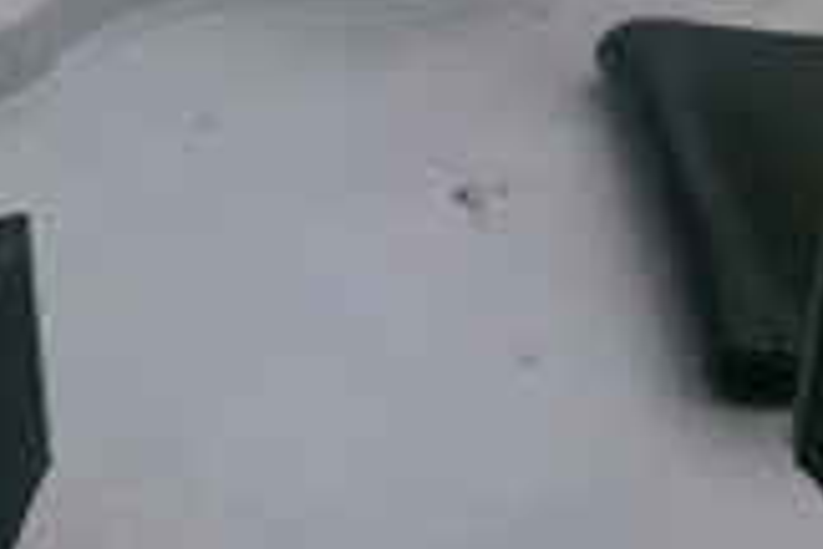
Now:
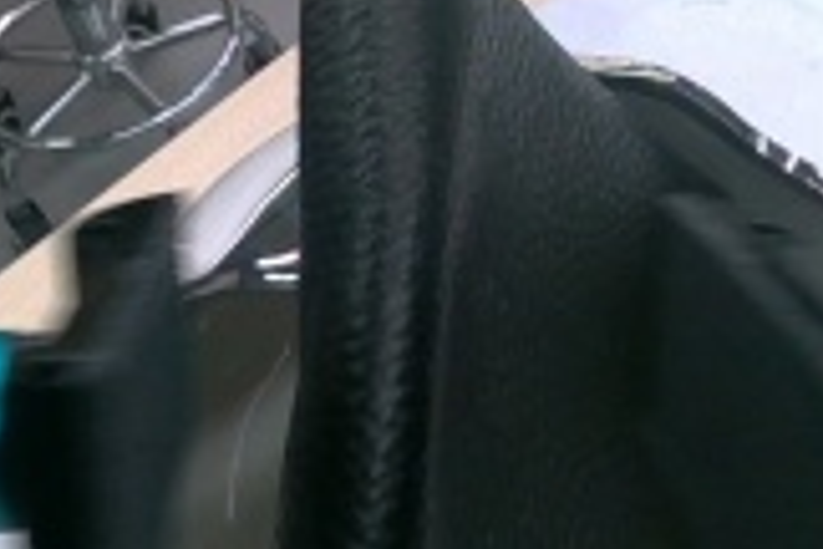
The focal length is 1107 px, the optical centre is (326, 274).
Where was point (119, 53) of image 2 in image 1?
out of view
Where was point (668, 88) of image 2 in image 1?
out of view
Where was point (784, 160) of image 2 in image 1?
out of view
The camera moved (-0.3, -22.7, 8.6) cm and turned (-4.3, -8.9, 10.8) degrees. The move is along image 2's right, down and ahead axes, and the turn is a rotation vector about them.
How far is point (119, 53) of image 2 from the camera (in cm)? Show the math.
In image 1: out of view, so can't triangulate
Estimated depth ≈ 130.2 cm
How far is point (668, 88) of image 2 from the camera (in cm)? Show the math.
In image 1: out of view, so can't triangulate
Estimated depth ≈ 18.1 cm
